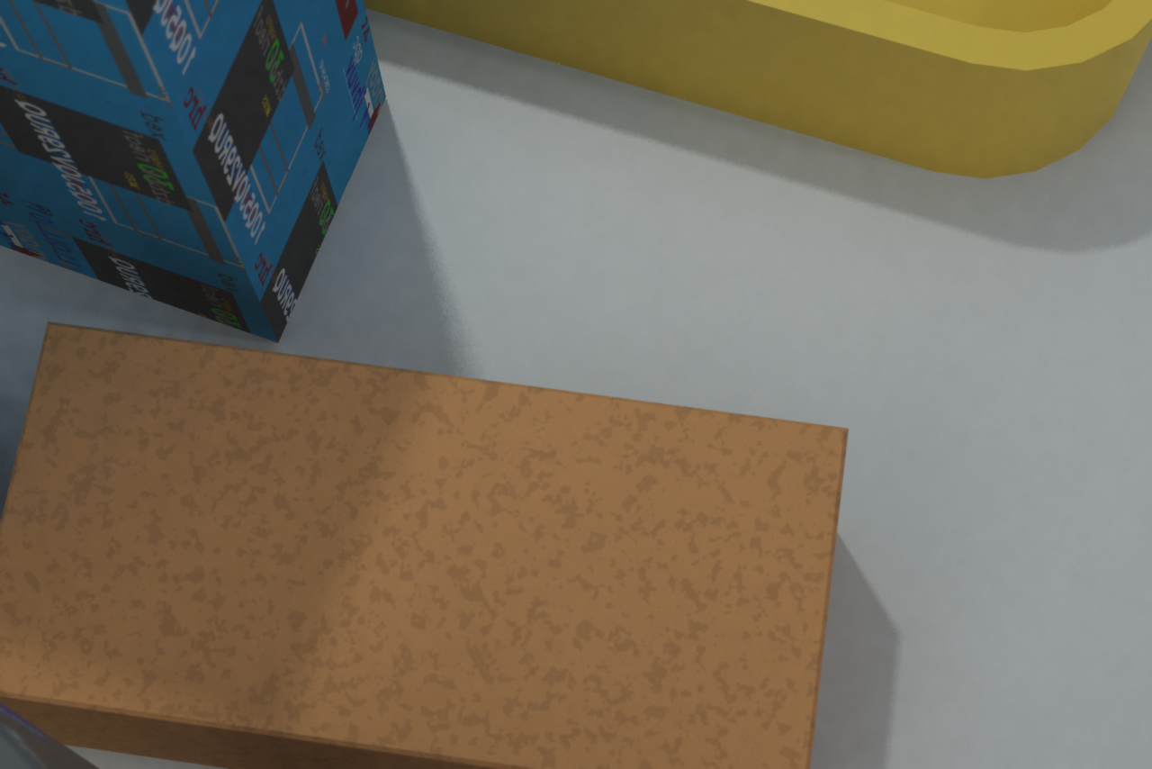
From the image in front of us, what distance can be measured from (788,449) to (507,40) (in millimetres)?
129

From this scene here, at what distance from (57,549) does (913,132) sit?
0.189m

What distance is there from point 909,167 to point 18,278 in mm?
187

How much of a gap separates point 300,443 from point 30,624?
0.183 ft

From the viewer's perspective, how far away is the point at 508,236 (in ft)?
1.522

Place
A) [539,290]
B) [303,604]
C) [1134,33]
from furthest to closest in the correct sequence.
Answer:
[539,290], [1134,33], [303,604]

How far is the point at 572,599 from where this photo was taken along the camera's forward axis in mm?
383

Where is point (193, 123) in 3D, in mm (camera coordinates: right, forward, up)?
(-62, 362, 42)

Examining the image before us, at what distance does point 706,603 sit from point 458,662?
0.044m

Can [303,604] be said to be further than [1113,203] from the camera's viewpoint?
No

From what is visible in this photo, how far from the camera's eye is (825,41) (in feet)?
1.407

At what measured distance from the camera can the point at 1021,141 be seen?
17.71 inches

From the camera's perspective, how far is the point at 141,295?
0.461m

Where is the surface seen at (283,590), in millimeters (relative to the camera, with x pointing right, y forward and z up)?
(-51, 385, -36)

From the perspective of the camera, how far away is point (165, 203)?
1.304 feet

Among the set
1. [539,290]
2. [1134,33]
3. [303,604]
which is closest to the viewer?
[303,604]

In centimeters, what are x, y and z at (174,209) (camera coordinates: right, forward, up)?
(-7.2, 39.9, 3.1)

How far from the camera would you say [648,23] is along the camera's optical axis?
44.5 centimetres

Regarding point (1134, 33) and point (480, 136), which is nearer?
point (1134, 33)

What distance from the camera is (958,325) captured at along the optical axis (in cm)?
45.6

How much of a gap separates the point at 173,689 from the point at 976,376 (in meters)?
0.175

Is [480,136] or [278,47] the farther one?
[480,136]

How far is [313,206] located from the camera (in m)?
0.448
